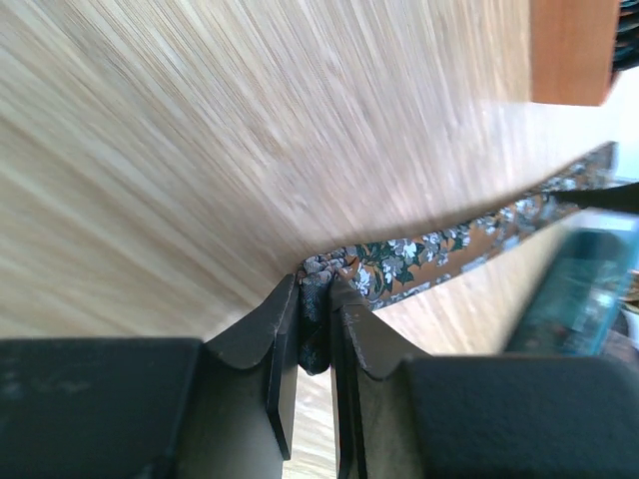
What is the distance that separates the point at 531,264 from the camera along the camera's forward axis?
45.2 cm

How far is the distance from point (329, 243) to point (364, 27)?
9.0 centimetres

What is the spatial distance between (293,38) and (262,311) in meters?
0.091

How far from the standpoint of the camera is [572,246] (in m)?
0.527

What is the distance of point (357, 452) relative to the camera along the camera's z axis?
2.81 inches

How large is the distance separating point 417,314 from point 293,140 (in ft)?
0.551

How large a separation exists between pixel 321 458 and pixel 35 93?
0.727 feet

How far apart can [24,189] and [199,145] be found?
1.80 inches

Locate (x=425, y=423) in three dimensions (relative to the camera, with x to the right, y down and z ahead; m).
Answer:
(0.009, 0.016, 0.034)

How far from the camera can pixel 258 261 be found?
0.485 feet

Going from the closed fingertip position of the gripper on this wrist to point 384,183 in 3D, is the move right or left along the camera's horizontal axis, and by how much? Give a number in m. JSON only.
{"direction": "right", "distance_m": 0.034}

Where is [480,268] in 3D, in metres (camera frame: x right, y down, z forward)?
(0.135, 0.025, 0.329)

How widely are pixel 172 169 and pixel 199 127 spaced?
15 mm

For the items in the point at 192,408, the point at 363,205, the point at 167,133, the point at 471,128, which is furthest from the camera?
the point at 471,128

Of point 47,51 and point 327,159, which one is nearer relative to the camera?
point 47,51

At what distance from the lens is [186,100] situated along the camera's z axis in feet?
0.363

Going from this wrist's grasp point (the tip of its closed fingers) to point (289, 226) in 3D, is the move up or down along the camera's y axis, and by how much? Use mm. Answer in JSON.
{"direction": "up", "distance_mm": 23}

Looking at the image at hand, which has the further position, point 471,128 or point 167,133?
point 471,128

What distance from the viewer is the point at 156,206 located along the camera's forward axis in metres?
0.114

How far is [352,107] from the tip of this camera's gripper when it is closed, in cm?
7.5

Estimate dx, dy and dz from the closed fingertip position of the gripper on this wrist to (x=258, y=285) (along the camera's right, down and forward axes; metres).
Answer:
(-0.022, 0.000, 0.002)

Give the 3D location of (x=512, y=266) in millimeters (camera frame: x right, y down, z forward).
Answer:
(196, 28, 397)

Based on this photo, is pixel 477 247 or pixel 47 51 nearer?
pixel 47 51

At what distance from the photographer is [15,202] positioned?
89 millimetres

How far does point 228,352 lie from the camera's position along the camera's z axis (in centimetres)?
7.7

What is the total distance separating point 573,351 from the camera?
1.396 feet

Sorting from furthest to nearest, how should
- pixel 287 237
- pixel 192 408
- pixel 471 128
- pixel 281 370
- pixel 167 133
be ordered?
1. pixel 471 128
2. pixel 287 237
3. pixel 167 133
4. pixel 281 370
5. pixel 192 408
